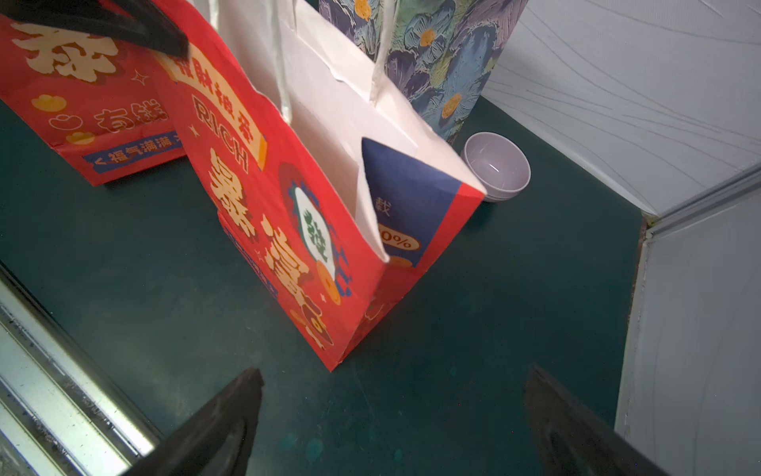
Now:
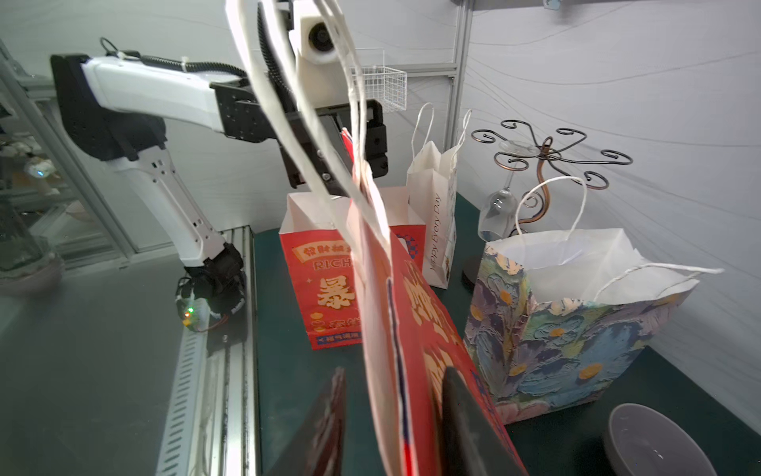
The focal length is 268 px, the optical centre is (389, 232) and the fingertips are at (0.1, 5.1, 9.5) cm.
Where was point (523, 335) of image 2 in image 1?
[393, 41]
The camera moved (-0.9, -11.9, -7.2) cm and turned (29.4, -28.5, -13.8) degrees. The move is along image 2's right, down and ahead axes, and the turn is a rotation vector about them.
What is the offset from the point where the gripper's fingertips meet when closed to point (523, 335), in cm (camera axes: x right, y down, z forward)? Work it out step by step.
In image 1: (393, 41)
Lens distortion: small, but non-square pixels can throw off triangulation
Estimated depth ≈ 30.6 cm
Right of the camera ≈ 15.3 cm
Down from the camera ≈ 11.0 cm
Offset = (right, down, depth) - fingertips = (15.3, 11.0, 30.6) - (0.1, 5.1, 9.5) = (15.2, 5.9, 21.1) cm
Between the fingers? no
